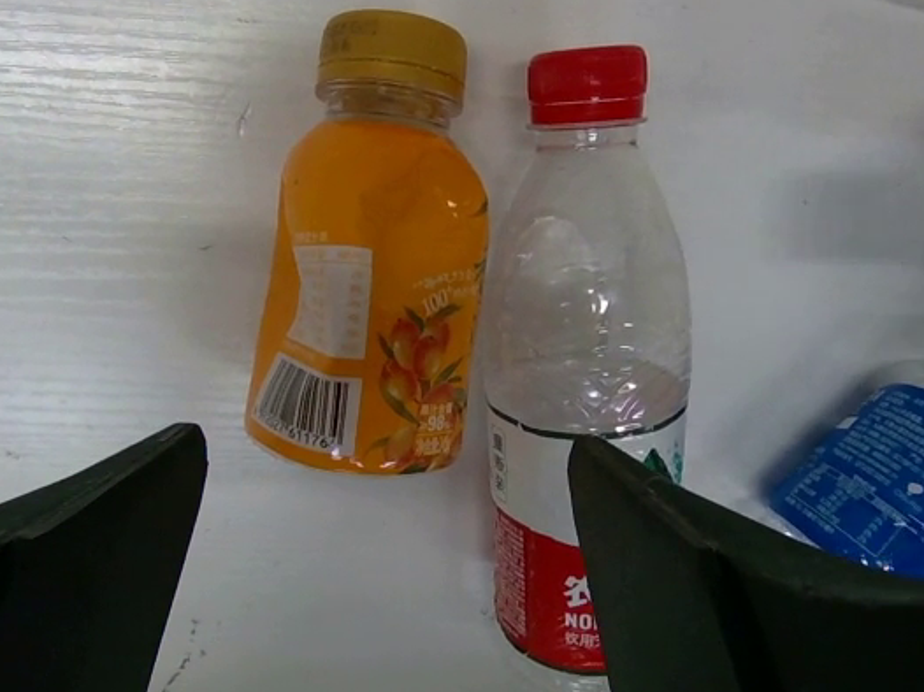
<question>In the camera view, does sliding the blue bottle located at x=886, y=483 toward the orange bottle located at x=368, y=273 mean moving it left or right?</question>
<answer>left</answer>
<question>If the red bottle located at x=578, y=378 tows the blue bottle located at x=886, y=483 behind it, which way is the pair heading in the image, left or right?</question>
<answer>left</answer>
<question>Which of the orange bottle located at x=368, y=273 or the blue bottle located at x=886, y=483 could a straight wire from the camera reach using the shorter length?</question>
<answer>the orange bottle</answer>
<question>From the camera's spot, on which side of the red bottle located at x=578, y=378 should I tell someone to look for the orange bottle located at x=368, y=273, left or right?</question>
<answer>left</answer>
